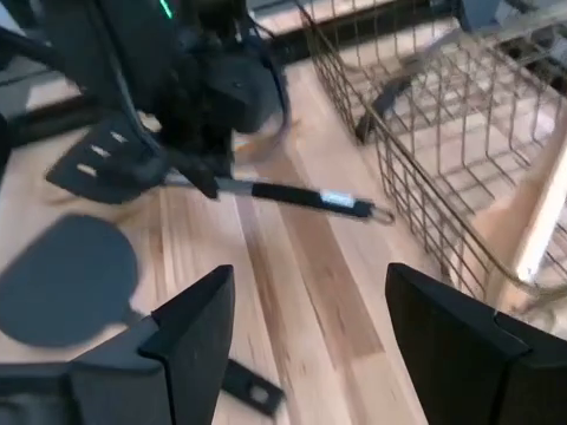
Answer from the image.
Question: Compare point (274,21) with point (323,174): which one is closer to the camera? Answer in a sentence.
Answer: Point (323,174) is closer.

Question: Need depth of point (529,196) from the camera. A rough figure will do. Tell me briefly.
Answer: Estimated at 325 millimetres.

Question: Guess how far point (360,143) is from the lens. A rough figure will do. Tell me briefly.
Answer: Depth: 458 millimetres.

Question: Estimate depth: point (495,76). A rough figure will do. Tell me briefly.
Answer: 491 millimetres or so.

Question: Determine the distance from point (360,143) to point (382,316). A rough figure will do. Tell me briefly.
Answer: Roughly 218 millimetres in a straight line.

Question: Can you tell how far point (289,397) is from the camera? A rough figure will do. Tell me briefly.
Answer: Maybe 294 millimetres.

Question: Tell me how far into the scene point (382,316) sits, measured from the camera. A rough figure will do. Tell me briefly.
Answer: 322 millimetres.

